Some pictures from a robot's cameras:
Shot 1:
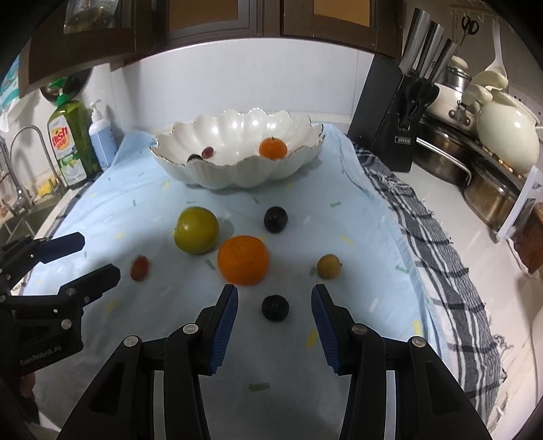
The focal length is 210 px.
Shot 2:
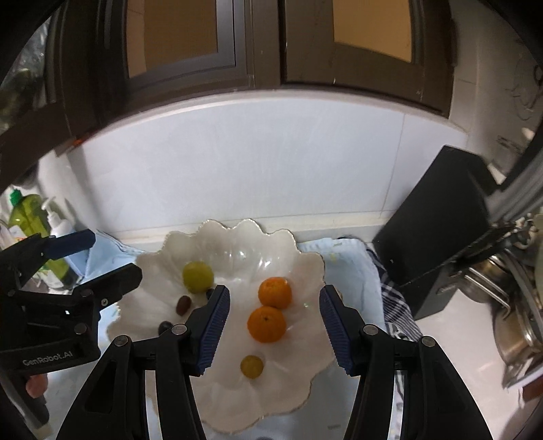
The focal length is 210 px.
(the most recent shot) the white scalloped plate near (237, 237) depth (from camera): 32cm
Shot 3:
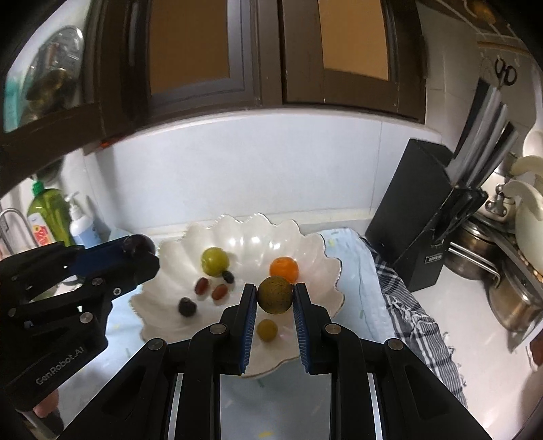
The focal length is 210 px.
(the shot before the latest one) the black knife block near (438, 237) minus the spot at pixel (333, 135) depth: -7cm
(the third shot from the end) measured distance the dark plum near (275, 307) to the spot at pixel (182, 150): 34cm
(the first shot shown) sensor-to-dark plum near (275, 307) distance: 16cm
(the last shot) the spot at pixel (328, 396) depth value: 17cm
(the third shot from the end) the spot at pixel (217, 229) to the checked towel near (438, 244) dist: 28cm
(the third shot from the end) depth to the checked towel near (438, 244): 22cm
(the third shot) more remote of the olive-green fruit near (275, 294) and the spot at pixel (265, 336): the spot at pixel (265, 336)
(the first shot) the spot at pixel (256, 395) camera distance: 11cm
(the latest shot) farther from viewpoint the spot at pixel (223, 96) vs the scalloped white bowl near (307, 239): the spot at pixel (223, 96)
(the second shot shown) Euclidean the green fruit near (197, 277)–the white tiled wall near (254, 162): 18cm
